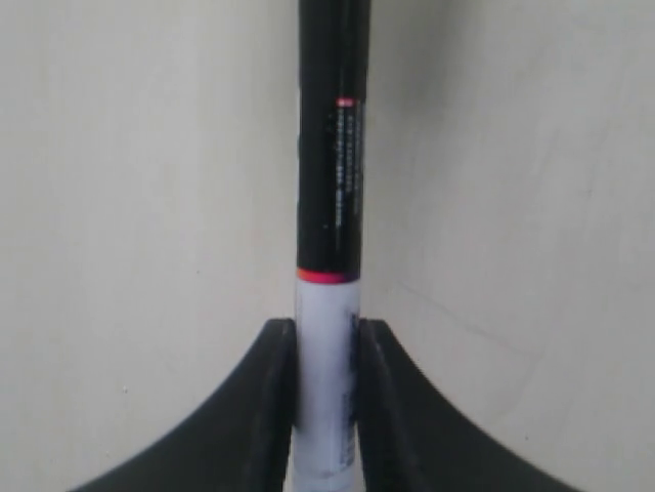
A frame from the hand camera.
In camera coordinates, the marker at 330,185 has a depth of 98 mm.
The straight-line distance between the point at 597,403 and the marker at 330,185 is 93 mm.
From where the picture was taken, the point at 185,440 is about 69 mm away.
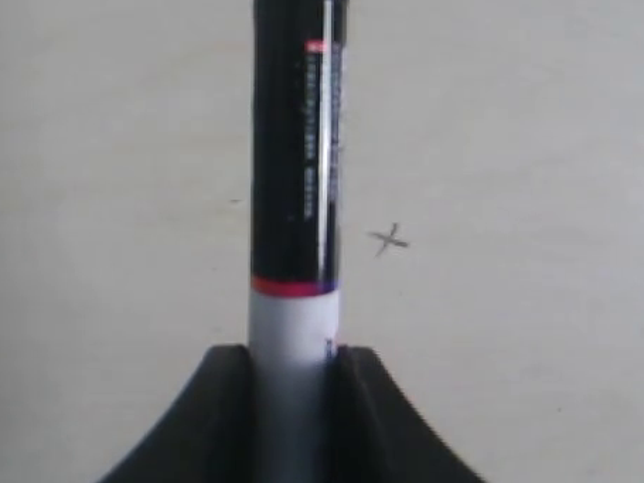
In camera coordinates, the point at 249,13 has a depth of 154 mm.
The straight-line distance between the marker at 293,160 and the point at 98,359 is 88 mm.
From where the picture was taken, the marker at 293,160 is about 98 mm away.
